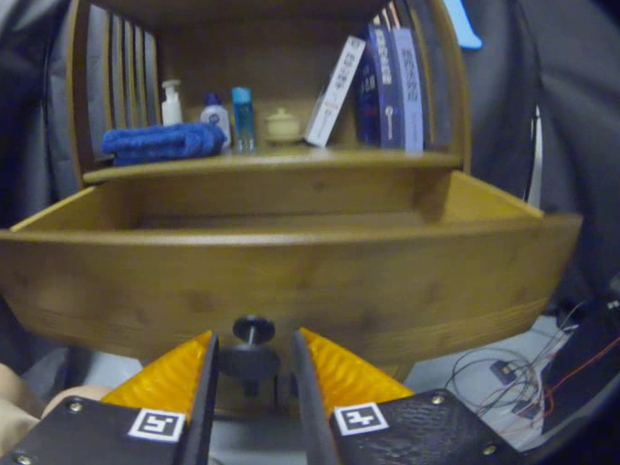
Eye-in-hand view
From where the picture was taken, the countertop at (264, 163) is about 346 millimetres away.
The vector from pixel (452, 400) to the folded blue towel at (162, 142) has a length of 437 millimetres.
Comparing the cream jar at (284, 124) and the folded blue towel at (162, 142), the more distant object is the cream jar.
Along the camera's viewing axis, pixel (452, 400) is 69 millimetres out.
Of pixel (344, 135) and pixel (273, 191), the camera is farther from pixel (344, 135).
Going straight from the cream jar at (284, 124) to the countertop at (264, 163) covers 252 millimetres.
